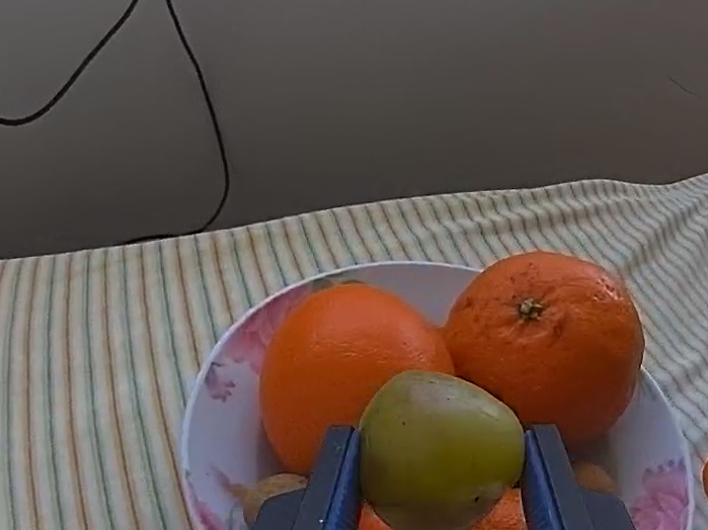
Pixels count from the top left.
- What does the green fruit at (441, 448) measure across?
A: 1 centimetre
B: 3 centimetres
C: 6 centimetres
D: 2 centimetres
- B
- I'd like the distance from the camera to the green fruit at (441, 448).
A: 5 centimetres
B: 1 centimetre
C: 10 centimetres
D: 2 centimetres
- C
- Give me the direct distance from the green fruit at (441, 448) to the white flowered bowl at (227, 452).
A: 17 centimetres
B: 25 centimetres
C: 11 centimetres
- C
